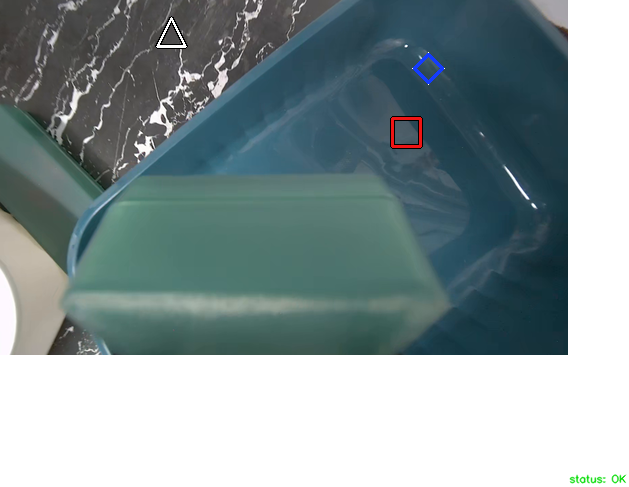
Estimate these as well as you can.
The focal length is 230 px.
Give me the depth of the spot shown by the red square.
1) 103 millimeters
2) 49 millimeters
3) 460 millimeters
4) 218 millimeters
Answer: 4)
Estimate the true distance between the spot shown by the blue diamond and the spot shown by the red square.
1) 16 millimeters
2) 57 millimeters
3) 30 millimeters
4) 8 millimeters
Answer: 2)
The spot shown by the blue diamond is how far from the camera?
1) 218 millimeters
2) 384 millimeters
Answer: 1)
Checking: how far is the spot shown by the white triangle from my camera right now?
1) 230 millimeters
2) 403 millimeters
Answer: 1)
